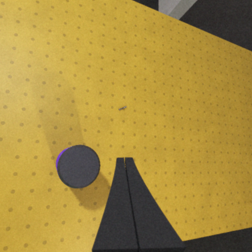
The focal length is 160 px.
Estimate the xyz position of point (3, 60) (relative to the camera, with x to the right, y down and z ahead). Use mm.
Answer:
(-273, -145, 324)

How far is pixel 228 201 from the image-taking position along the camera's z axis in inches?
21.92

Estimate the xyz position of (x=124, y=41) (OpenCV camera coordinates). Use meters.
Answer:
(-0.009, -0.255, 0.477)

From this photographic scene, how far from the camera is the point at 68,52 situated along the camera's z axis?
1.294ft

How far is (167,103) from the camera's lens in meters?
0.512

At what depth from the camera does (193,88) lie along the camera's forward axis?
575mm

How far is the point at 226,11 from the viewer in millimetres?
2157

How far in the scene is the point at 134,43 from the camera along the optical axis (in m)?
0.494

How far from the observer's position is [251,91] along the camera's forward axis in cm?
72.7

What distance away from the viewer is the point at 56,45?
0.383 metres

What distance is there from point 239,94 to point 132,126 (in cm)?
52.7

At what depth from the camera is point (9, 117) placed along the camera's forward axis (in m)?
0.312

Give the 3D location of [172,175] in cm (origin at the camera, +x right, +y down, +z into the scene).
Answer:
(13.6, 14.7, 47.3)

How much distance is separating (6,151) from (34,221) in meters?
0.157

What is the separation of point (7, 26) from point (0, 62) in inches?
3.56
